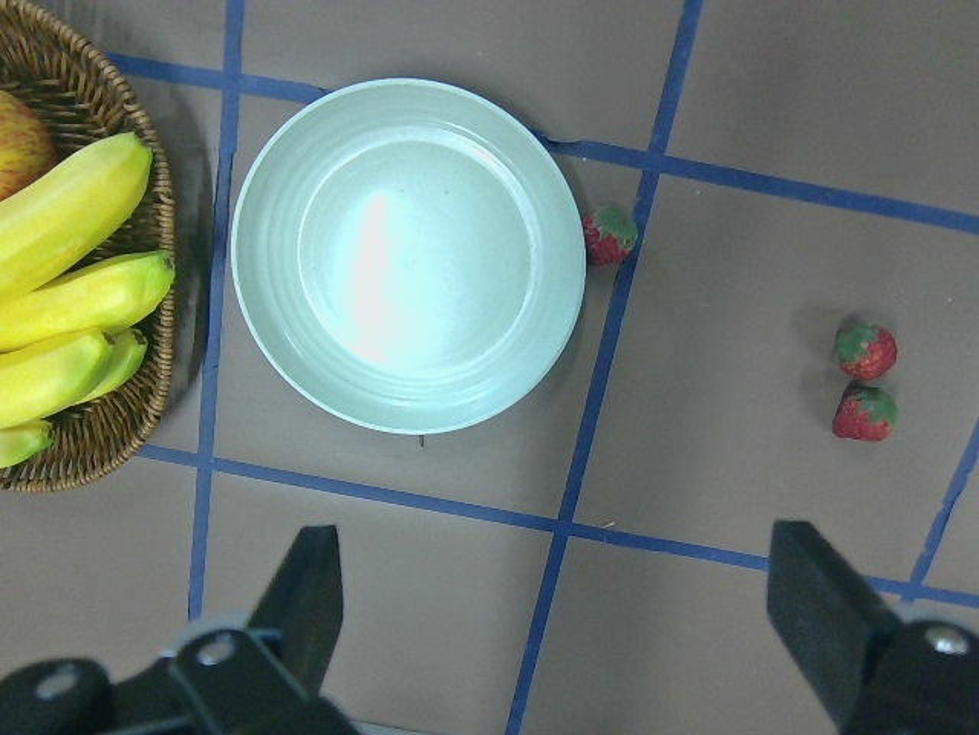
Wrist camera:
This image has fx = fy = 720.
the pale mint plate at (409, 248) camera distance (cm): 41.1
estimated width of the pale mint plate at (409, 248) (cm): 19.4
